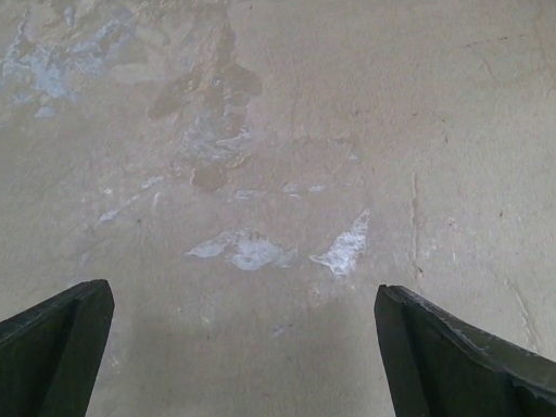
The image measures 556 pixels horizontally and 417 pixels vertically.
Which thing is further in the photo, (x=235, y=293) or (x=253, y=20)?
(x=253, y=20)

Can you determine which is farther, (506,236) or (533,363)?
(506,236)

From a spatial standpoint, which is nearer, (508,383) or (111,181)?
(508,383)

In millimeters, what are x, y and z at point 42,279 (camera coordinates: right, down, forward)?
(-91, 27, 176)

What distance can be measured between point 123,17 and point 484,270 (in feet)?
0.61

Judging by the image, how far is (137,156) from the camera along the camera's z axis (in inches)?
7.46

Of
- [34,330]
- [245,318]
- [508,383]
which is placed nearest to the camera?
[508,383]

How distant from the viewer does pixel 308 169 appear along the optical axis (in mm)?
193

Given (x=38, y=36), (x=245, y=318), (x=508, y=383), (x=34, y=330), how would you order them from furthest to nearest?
1. (x=38, y=36)
2. (x=245, y=318)
3. (x=34, y=330)
4. (x=508, y=383)

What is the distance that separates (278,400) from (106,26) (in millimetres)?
171

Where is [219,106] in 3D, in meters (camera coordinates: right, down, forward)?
(-0.025, -0.042, 0.197)

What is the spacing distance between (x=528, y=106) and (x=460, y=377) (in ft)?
0.52

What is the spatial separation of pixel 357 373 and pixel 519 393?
10.9 cm

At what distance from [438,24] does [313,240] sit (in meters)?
0.11

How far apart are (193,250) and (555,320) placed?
5.73 inches

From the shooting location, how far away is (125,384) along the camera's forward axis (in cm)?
16.9

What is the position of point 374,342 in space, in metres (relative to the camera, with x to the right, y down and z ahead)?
(0.037, 0.052, 0.178)

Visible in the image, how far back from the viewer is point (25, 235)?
0.18 meters

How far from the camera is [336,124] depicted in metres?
0.20

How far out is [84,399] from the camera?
0.12 metres

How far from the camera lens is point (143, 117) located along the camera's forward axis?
194mm

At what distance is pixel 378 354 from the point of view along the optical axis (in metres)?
0.18

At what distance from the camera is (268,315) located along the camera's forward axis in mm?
178
